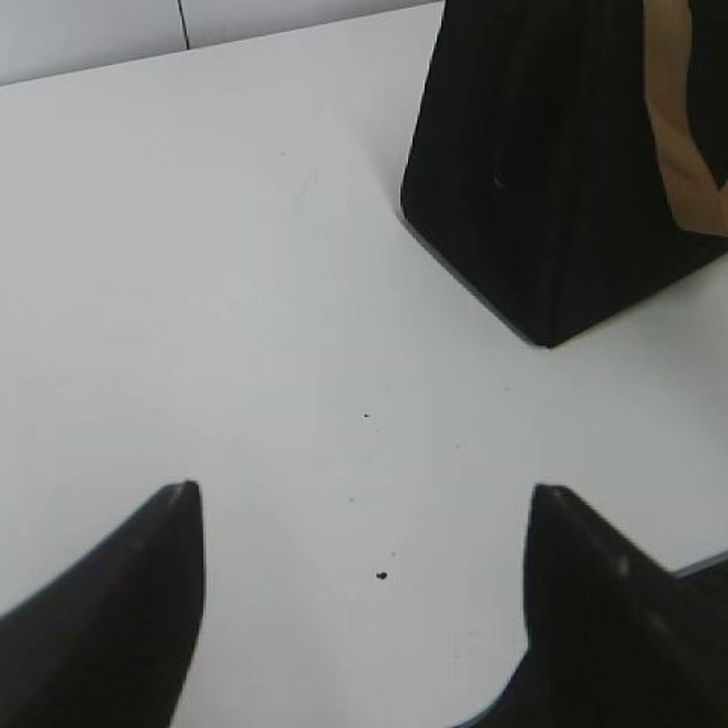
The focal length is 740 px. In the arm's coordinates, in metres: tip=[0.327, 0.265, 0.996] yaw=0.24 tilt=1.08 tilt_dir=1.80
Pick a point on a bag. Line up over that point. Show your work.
Bag: pixel (605, 143)
Spot straight below the gripper: below the picture
Error right in the picture ≈ 0.111 m
Error up in the picture ≈ 0.236 m
Picture right, in the arm's axes = (cos(yaw), sin(yaw)) = (cos(0.24), sin(0.24)) = (0.971, 0.238)
Picture up, in the arm's axes = (-sin(yaw), cos(yaw)) = (-0.238, 0.971)
Move = error right × picture right + error up × picture up = 0.111 × (0.971, 0.238) + 0.236 × (-0.238, 0.971) = (0.052, 0.256) m
Goal = tip + move = (0.327, 0.265) + (0.052, 0.256) = (0.379, 0.521) m
Length of the move = √(0.052² + 0.256²) = 0.261 m
Lined up already (within 0.02 m)? 0.261 ≥ 0.02, so no
